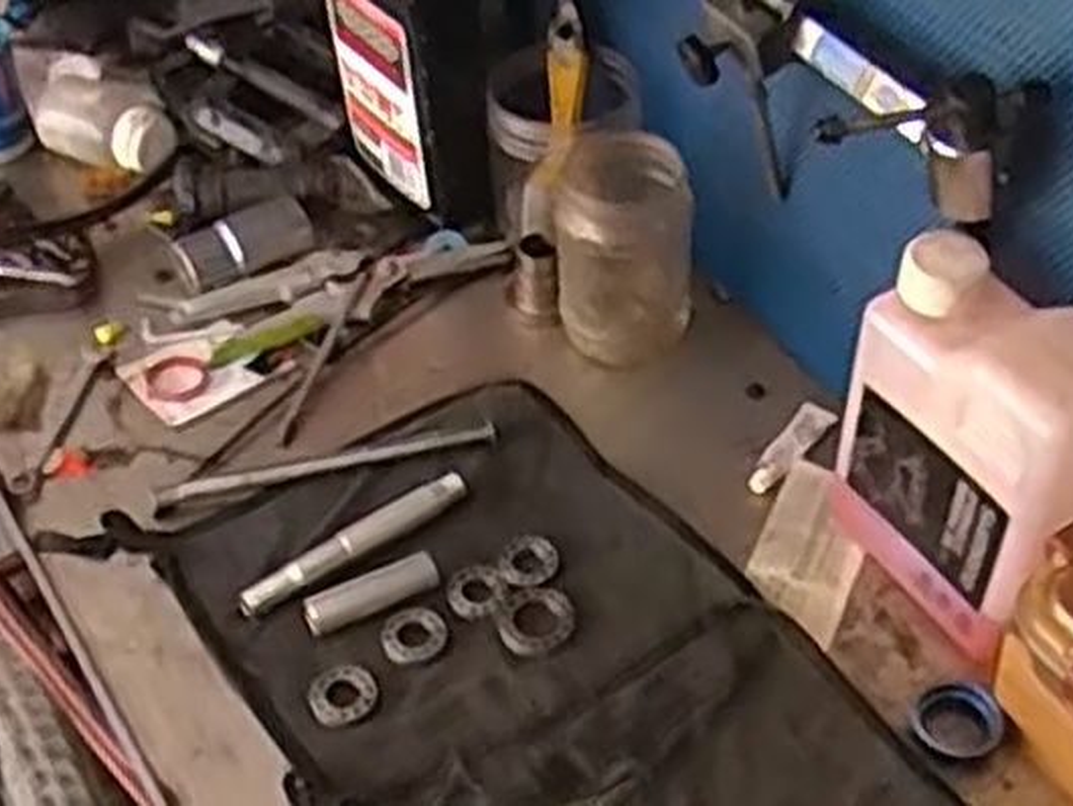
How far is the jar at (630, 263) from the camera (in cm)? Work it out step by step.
Edges: (621, 131), (621, 367)
Real size ≈ 13.4 cm
Size in the image = 367 − 131 = 236 px
Focal length ≈ 1440 px
Distance from the camera = focal length × real size ÷ size in the image = 1440 × 13.4 ÷ 236 = 81.8 cm
